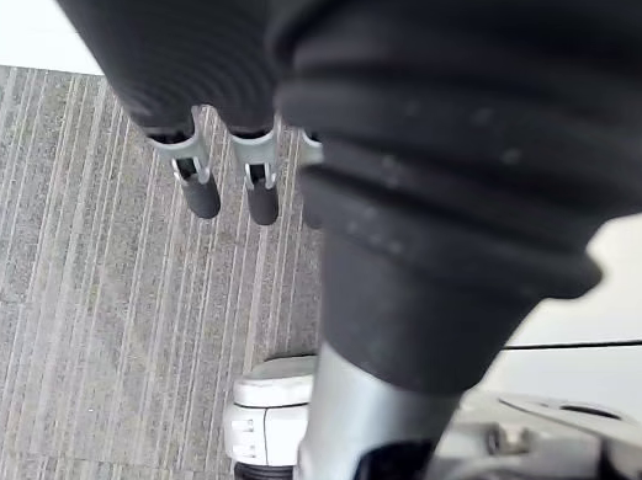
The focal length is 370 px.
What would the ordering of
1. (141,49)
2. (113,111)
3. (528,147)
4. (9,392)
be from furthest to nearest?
(113,111), (9,392), (141,49), (528,147)

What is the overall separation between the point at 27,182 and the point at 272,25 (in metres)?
0.74

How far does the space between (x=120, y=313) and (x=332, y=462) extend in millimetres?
625

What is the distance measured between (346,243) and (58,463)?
0.72 meters

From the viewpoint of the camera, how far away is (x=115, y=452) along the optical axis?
552 millimetres

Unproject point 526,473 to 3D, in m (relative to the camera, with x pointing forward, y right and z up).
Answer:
(0.074, 0.042, -0.048)

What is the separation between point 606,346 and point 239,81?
25.4 centimetres

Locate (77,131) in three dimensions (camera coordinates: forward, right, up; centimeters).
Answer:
(65.0, -42.3, 18.9)

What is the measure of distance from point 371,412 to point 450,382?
0.048ft

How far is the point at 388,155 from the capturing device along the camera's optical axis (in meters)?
0.06

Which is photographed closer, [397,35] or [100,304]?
[397,35]

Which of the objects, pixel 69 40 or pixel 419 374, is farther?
pixel 69 40

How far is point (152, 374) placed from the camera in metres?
0.58

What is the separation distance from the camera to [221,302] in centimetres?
61.2

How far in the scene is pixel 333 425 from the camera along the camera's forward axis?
0.07 m

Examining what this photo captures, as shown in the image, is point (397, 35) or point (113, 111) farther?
point (113, 111)

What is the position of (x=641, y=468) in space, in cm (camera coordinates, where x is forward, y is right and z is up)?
(6.8, 6.0, -4.3)

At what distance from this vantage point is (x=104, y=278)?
60.4 cm

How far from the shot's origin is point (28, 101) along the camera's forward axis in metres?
0.65

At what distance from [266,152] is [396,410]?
4.91 inches

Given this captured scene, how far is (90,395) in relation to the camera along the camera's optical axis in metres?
0.56

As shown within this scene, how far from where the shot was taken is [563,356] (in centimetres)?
25.8

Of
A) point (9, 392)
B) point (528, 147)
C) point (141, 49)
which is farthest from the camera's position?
point (9, 392)
